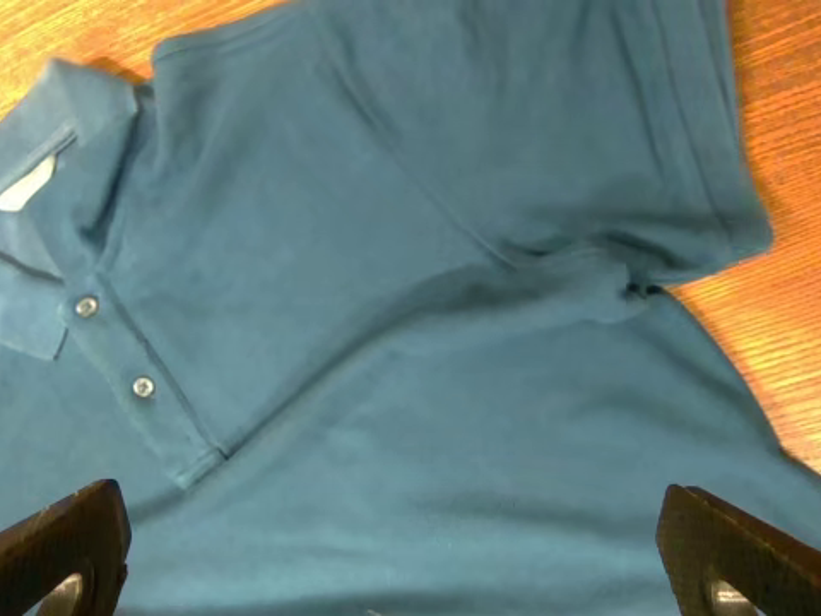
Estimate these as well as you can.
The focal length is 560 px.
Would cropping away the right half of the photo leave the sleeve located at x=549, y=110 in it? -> No.
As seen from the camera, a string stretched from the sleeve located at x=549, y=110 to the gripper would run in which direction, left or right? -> Left.
